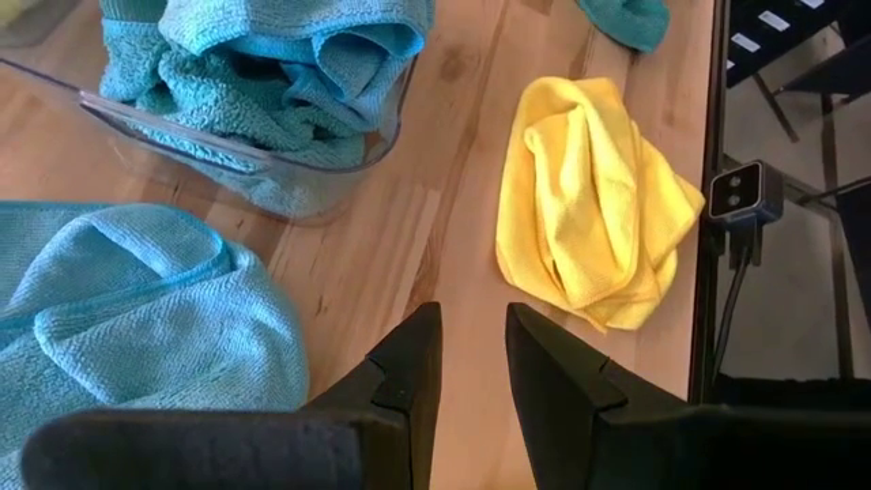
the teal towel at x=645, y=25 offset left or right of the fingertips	right 18.3 centimeters
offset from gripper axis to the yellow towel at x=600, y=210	right 10.9 centimeters, down 2.9 centimeters
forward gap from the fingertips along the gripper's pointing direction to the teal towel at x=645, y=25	36.2 centimeters
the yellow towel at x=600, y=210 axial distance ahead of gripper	22.1 centimeters
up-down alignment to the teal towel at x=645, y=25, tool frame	up 11.3 centimeters
